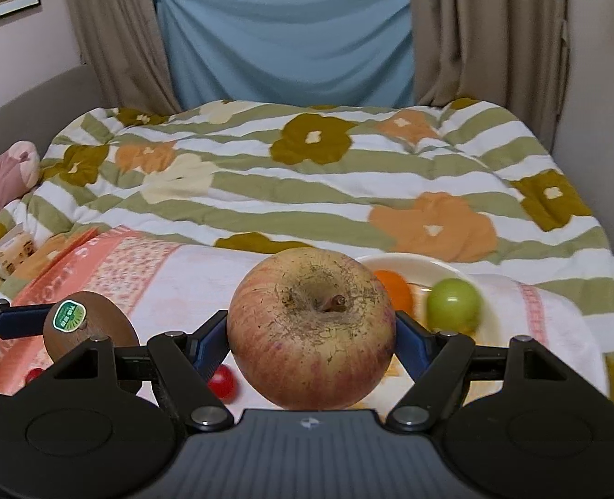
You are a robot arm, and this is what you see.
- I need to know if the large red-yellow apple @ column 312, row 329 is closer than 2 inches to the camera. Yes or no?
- no
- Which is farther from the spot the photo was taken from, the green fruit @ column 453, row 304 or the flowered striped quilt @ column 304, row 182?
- the flowered striped quilt
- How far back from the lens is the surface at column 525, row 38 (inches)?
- about 35.7 inches
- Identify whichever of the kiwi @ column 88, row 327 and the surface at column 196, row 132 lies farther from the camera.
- the surface at column 196, row 132
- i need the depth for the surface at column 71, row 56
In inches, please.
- about 47.7 inches
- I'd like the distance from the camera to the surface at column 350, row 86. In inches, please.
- about 54.4 inches
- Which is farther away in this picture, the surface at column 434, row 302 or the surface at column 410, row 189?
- the surface at column 410, row 189
